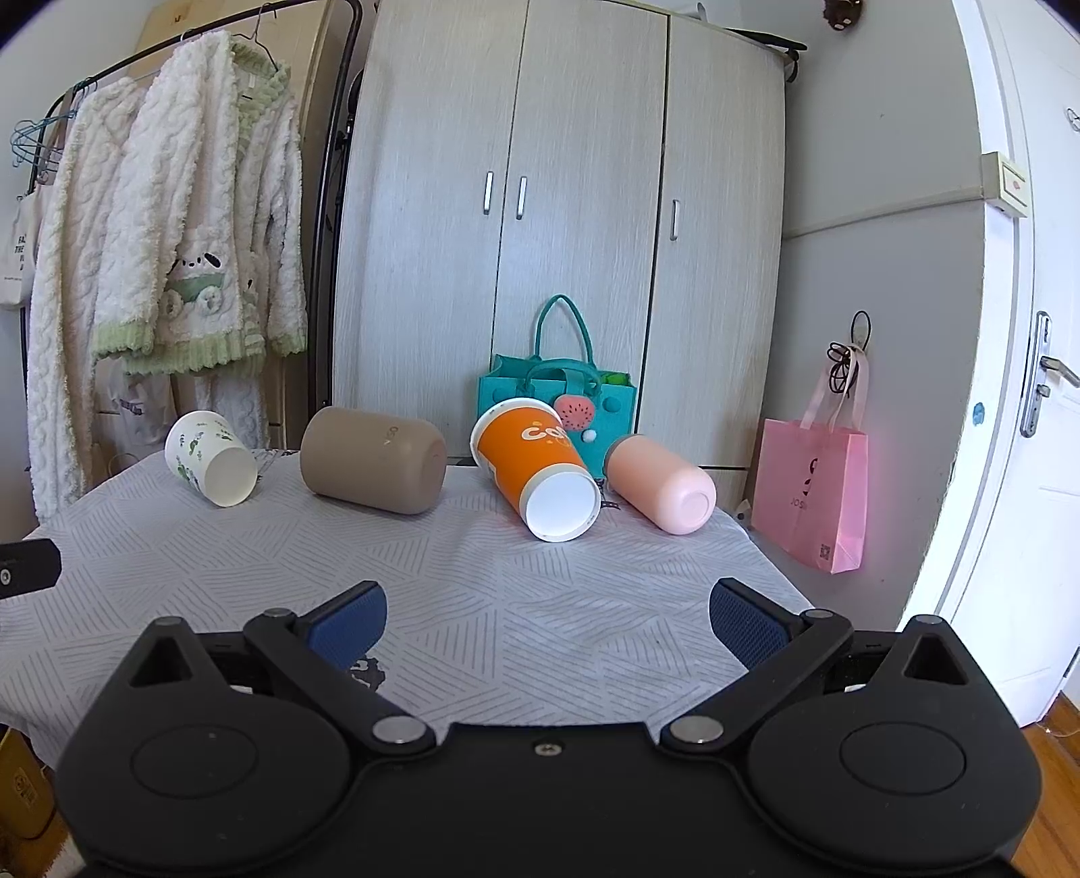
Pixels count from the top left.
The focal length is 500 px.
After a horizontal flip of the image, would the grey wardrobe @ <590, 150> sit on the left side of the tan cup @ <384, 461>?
yes

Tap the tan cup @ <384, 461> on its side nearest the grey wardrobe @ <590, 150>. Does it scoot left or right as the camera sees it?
left

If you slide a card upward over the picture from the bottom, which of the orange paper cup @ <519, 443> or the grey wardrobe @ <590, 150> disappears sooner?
the orange paper cup

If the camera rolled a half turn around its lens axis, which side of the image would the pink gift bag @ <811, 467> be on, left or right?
left

